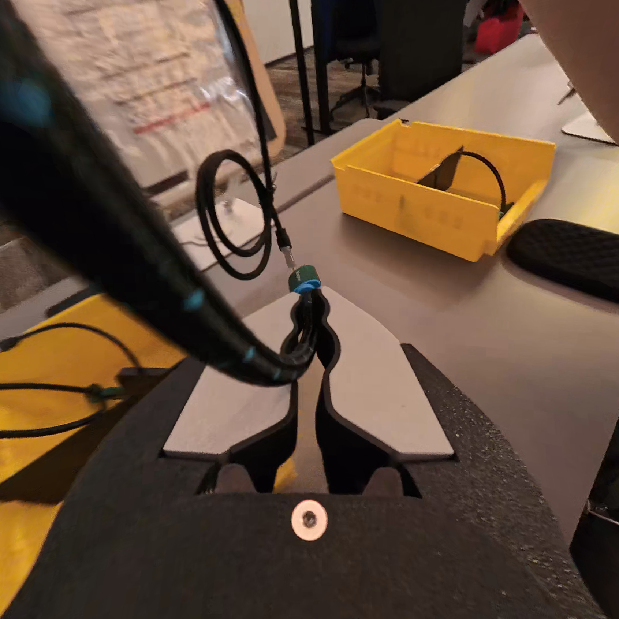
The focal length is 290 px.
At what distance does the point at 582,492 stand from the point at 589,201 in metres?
0.50

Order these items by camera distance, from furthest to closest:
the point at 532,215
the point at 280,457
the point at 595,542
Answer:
the point at 532,215
the point at 595,542
the point at 280,457

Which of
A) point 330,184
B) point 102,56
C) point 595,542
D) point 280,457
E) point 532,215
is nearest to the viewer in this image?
point 280,457

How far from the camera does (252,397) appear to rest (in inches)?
2.98

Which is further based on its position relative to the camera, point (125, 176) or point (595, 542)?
point (595, 542)

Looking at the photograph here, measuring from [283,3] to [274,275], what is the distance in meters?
5.86

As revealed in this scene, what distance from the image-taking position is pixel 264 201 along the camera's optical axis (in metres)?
0.29

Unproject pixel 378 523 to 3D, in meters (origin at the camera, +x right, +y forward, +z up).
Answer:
(0.012, 0.048, -0.036)

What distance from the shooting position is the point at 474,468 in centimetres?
6.0

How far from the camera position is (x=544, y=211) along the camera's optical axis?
51.3 cm

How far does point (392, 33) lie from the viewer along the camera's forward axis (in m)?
1.22

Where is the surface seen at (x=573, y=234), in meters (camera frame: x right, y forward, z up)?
(0.396, 0.439, 0.112)

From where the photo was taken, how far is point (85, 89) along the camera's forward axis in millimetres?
348

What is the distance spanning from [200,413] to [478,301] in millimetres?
424

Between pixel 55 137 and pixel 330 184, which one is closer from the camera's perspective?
pixel 55 137

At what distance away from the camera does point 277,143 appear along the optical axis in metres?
0.51

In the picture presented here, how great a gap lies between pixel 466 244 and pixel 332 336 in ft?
1.38

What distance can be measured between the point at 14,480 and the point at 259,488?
0.20 meters

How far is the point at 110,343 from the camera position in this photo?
0.37m

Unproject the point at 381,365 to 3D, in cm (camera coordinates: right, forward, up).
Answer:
(2.1, 8.6, -1.7)

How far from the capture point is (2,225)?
7.787ft

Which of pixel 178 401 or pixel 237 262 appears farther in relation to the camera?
pixel 237 262

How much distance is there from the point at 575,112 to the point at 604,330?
82.2 centimetres
